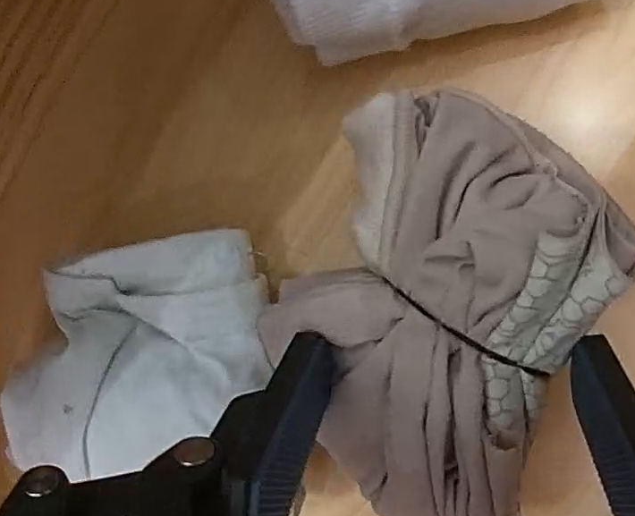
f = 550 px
Operator: what depth is the grey underwear @ (476, 296) at
Measure in m.
Robot: approx. 0.102 meters
Operator: What depth would a depth sensor at the camera report for pixel (408, 249) in m?
Robot: approx. 0.109 meters
Operator: What's the depth of pixel (346, 296) in this frame in m?
Robot: approx. 0.114 meters
Operator: Which one is more in the foreground, pixel (51, 34) or pixel (419, 46)?
Robot: pixel (419, 46)
Operator: Depth to pixel (341, 219), please. Measure in m.
Robot: approx. 0.150 meters
